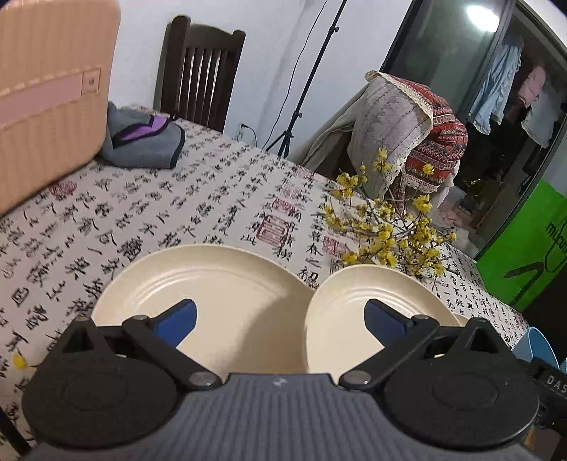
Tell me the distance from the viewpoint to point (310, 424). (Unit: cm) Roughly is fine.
4 centimeters.
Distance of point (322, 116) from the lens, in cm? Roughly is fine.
156 centimeters.
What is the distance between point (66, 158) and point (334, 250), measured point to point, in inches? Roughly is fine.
15 inches.
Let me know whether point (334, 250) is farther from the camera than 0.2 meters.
Yes.
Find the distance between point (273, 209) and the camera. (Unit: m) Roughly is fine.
0.38 meters.
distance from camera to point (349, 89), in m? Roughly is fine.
1.47 meters.
